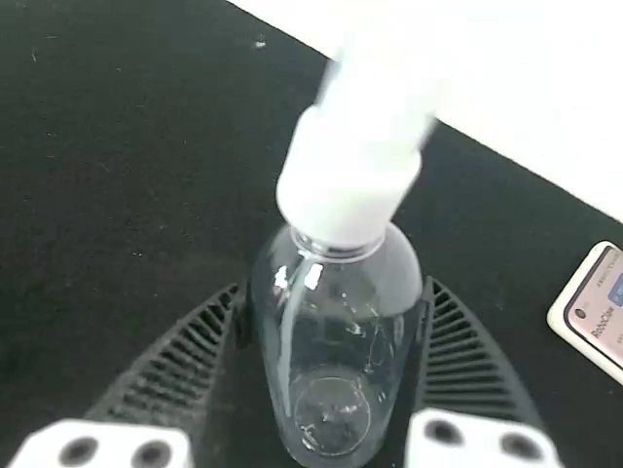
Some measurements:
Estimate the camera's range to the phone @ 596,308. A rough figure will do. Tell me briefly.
213 mm.
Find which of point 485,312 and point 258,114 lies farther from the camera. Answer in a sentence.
My answer is point 258,114.
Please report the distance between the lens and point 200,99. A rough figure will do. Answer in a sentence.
It's about 270 mm away.
